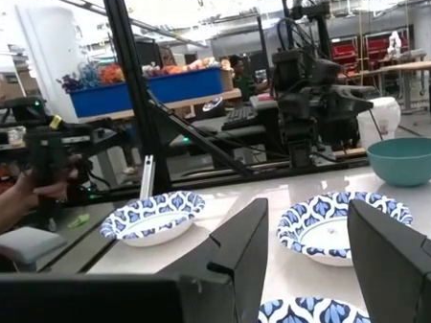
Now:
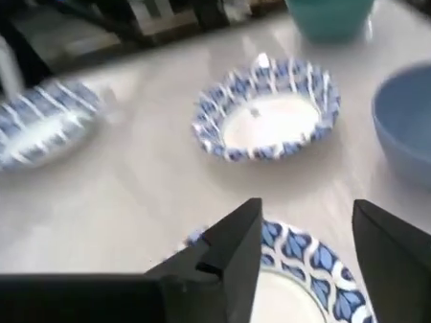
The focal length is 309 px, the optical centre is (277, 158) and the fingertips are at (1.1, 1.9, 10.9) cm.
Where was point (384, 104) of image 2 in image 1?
out of view
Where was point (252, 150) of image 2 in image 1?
[328, 250]
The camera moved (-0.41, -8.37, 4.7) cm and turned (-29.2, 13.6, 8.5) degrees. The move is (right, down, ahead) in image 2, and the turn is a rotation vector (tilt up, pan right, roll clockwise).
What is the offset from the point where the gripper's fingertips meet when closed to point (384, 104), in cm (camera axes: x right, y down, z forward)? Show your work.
In image 1: out of view, so can't triangulate
Estimated depth ≈ 33.2 cm
Right of the camera = (x − centre x) × depth / focal length = (384 − 277) × 33.2 / 309 = 11.5 cm
Down from the camera = (y − centre y) × depth / focal length = (104 − 158) × 33.2 / 309 = -5.8 cm
From the fingertips = (right, down, depth) − fingertips = (11.5, -5.8, 33.2) − (1.1, 1.9, 10.9) = (10.4, -7.7, 22.3) cm
Between the fingers? no
